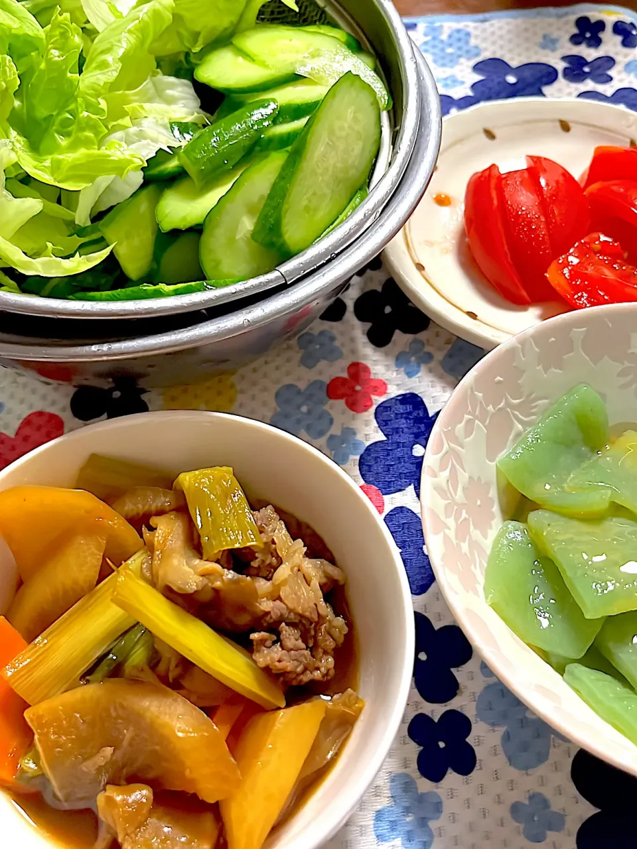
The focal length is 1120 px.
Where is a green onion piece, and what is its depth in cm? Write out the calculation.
Location: (196, 642)
Endpoints: (117, 582), (284, 705)
Apparent size = √((284 − 117)² + (705 − 582)²) = 207 px
Actual size ≈ 5.8 cm
Distance from the camera = focal length × actual size / apparent size = 1120 × 5.8 / 207 = 31.4 cm
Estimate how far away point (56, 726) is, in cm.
30.6
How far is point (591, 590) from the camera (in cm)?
32.8
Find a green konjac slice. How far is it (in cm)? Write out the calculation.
Location: (535, 596)
Endpoints: (494, 540), (579, 655)
Apparent size = √((579 − 494)² + (655 − 540)²) = 143 px
Actual size ≈ 4.4 cm
Distance from the camera = focal length × actual size / apparent size = 1120 × 4.4 / 143 = 34.5 cm
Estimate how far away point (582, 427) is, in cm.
36.7
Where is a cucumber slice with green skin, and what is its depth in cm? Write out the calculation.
Location: (323, 169)
Endpoints: (277, 249), (369, 85)
Apparent size = √((369 − 277)² + (249 − 85)²) = 188 px
Actual size ≈ 6.0 cm
Distance from the camera = focal length × actual size / apparent size = 1120 × 6.0 / 188 = 35.7 cm
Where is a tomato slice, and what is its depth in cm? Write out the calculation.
Location: (492, 234)
Endpoints: (476, 173), (512, 302)
Apparent size = √((512 − 476)² + (302 − 173)²) = 134 px
Actual size ≈ 5.0 cm
Distance from the camera = focal length × actual size / apparent size = 1120 × 5.0 / 134 = 41.8 cm
